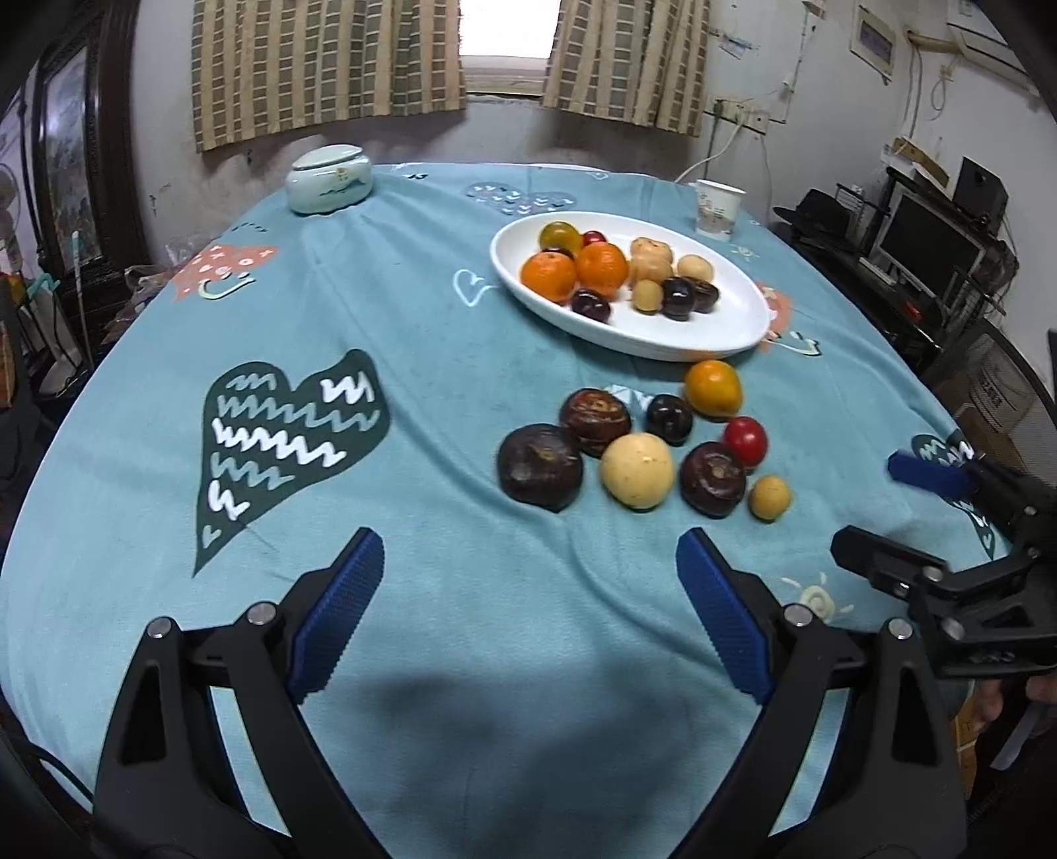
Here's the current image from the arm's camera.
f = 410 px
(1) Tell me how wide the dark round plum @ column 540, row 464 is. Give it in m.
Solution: Approximately 0.042 m
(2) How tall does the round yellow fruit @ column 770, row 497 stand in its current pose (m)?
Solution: Approximately 0.020 m
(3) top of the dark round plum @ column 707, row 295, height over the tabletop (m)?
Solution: Approximately 0.025 m
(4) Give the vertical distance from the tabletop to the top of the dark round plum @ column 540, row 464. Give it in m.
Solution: Approximately 0.020 m
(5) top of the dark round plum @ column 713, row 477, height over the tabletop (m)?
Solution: Approximately 0.017 m
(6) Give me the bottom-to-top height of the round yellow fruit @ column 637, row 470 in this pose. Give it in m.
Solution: Approximately 0.028 m
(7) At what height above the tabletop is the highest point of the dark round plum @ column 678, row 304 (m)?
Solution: Approximately 0.030 m
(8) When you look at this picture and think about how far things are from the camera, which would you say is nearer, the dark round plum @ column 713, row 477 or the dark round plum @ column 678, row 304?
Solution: The dark round plum @ column 713, row 477
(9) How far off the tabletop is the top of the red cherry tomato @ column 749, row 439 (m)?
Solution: Approximately 0.022 m
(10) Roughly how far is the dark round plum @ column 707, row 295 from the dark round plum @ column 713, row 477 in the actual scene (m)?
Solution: Approximately 0.198 m
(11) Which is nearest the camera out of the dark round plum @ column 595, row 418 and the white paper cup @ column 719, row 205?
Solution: The dark round plum
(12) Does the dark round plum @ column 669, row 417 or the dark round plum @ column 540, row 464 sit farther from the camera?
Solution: The dark round plum @ column 669, row 417
